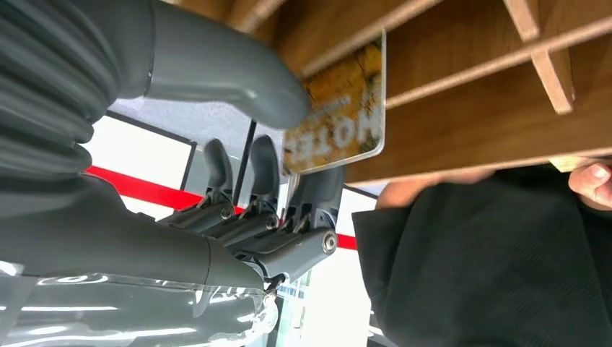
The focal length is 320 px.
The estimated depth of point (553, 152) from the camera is 7.7 centimetres.
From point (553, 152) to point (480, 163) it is 1.7 centimetres.
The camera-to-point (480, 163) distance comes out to 9.0 centimetres.
